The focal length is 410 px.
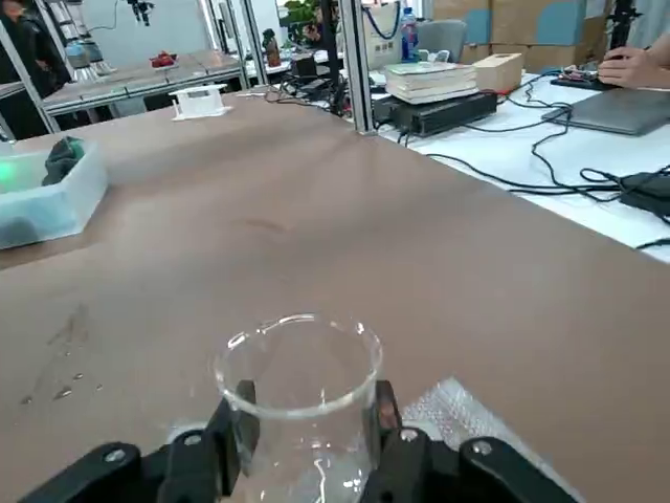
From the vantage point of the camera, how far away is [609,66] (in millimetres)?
1098

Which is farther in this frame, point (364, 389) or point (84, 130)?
point (84, 130)

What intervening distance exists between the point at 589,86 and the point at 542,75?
21.6cm

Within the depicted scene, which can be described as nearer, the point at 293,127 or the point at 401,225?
the point at 401,225

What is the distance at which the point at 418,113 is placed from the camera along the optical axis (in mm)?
937

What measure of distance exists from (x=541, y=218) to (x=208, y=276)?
47.0cm

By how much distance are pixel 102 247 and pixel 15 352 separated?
0.249 meters

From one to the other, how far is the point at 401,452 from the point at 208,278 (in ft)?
1.637

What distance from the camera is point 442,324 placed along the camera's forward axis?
1.363ft

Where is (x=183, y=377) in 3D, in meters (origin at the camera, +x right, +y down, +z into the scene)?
(-0.153, 0.125, 0.405)

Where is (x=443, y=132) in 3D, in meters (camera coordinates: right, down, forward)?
(0.256, -0.289, 0.969)

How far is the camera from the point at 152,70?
283.7 centimetres

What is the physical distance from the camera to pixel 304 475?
143mm

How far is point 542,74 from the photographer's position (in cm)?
133.7

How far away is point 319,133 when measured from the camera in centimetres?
109.7

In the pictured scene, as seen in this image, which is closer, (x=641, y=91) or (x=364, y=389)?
(x=364, y=389)

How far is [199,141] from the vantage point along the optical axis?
4.045 feet
